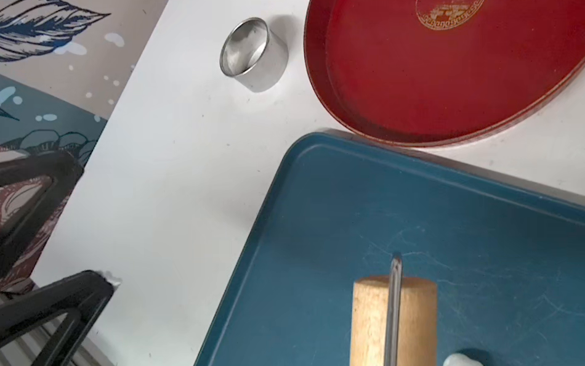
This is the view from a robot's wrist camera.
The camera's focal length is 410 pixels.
the depth at the spot at (x=454, y=151) (cm)? Answer: about 31.5 centimetres
Check if the spot at (x=468, y=168) is closer to camera than the spot at (x=228, y=319). (yes/no) Answer: yes
Pick the nearer of the spot at (x=197, y=185) and the spot at (x=334, y=174). Answer: the spot at (x=334, y=174)
